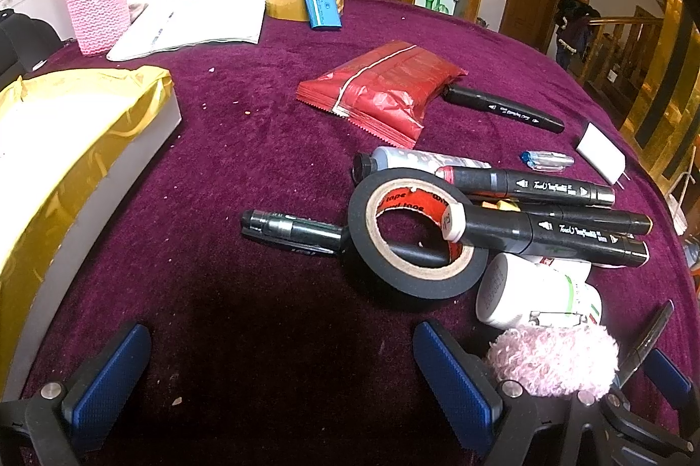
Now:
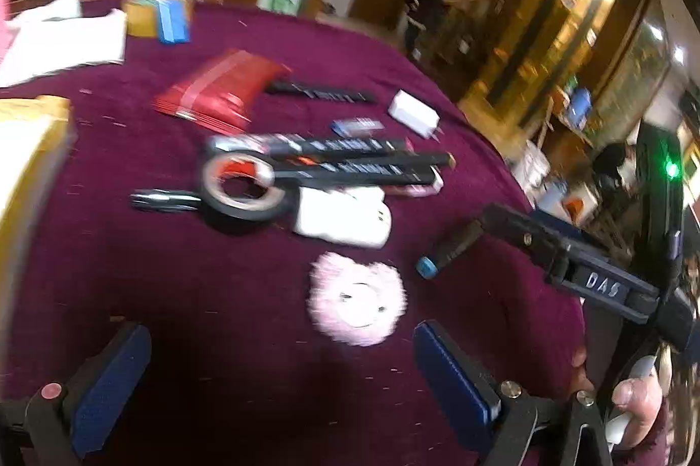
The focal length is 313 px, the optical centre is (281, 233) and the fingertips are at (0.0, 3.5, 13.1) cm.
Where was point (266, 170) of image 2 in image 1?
[455, 213]
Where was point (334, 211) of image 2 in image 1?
[544, 298]
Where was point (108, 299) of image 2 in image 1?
[177, 371]
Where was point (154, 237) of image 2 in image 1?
[265, 289]
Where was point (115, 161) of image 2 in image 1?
[232, 161]
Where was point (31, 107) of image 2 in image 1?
[123, 78]
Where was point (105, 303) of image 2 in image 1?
[174, 376]
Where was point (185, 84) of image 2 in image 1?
[339, 72]
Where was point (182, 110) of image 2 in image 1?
[336, 104]
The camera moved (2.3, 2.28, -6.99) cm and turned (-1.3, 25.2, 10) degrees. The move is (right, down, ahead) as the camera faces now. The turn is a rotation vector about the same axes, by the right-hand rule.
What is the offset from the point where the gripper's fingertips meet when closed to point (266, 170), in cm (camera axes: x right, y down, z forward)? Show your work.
In image 1: (455, 213)
Lens distortion: too large to triangulate
Estimated depth ≈ 18.7 cm
Right of the camera = (x - centre x) × depth / focal length = (266 - 281) × 18.7 / 313 = -0.9 cm
Down from the camera = (y - centre y) × depth / focal length = (170 - 233) × 18.7 / 313 = -3.8 cm
From the fingertips = (right, down, depth) - fingertips = (-0.9, -3.8, 18.7) - (0.0, 3.5, 13.1) = (-0.9, -7.3, 5.6) cm
Between the fingers? no
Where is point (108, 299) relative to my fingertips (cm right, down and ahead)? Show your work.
In image 1: (177, 371)
Lens distortion: large, but it mostly cancels out here
Corrected for the turn = (177, 371) rotated by (1.3, -25.2, -10) degrees = (24, 434)
Parallax in y = 434 - 299 = 135 px
Pixels from centre = 434 - 233 = 201 px
Depth = (focal length × move down - pixels from centre × move ahead) / parallax = (313 × 2.28 - 201 × (-6.99)) / 135 = (713.64 - (-1404.99)) / 135 = 2118.63 / 135 = 15.7 cm
Right of the camera ≈ -9.9 cm
Down from the camera ≈ 3.7 cm
From the fingertips = (right, down, depth) - fingertips = (-9.9, 3.7, 15.7) - (0.0, 3.5, 13.1) = (-9.9, 0.2, 2.6) cm
Between the fingers? no
